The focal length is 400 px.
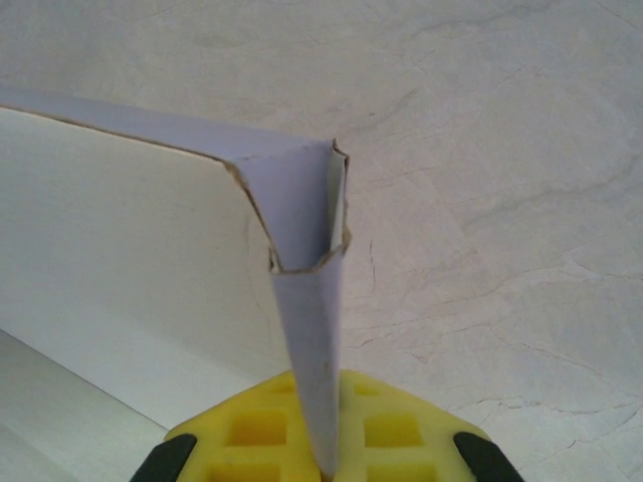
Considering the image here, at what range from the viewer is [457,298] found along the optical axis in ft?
1.13

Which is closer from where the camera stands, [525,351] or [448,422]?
[448,422]

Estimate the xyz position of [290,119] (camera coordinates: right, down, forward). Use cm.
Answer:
(-2.3, -10.6, 34.1)

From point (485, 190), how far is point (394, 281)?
0.11 metres

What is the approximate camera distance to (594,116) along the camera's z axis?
350 millimetres

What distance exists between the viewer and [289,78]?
34.1cm

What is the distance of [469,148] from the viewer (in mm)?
346

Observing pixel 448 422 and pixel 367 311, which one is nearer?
pixel 448 422

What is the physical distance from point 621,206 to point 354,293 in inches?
9.95

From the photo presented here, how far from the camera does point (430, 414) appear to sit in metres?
0.07

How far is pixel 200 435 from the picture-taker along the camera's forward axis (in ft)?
0.21

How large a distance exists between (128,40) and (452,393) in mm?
415

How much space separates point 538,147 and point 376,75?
6.18 inches

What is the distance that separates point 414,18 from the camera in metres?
0.34

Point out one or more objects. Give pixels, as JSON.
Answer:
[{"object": "paper box", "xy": [306, 301]}]

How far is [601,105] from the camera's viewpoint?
35.0 centimetres

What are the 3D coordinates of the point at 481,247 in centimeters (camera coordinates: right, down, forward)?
(14.5, 0.4, 34.5)
